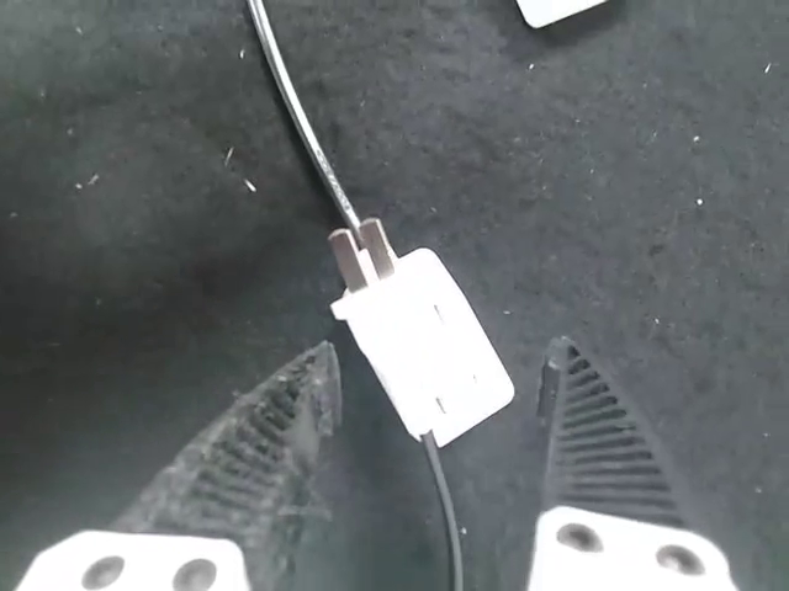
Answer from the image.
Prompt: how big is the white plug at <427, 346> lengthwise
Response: 5.7 centimeters.

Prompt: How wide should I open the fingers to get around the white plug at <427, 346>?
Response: 3.2 centimeters.

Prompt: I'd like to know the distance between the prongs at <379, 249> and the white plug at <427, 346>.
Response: 2.9 centimeters.

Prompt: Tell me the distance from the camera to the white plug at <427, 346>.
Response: 14.8 centimeters.

